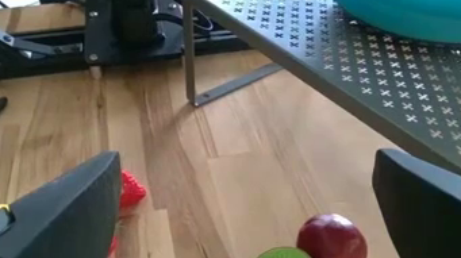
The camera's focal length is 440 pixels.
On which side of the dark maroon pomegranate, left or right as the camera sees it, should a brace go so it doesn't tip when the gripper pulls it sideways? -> left
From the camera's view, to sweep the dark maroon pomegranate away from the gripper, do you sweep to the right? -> yes
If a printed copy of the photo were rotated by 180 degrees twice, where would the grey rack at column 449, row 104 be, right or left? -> right
